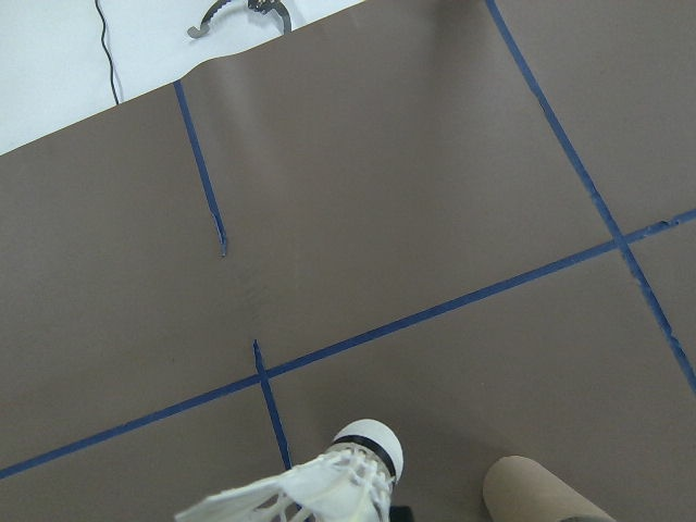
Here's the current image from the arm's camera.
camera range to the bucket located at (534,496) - 14.8 inches
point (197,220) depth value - 24.0 inches
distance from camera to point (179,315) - 23.1 inches
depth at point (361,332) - 21.4 inches
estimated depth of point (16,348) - 24.3 inches
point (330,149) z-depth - 23.5 inches
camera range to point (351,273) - 22.0 inches
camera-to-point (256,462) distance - 21.0 inches
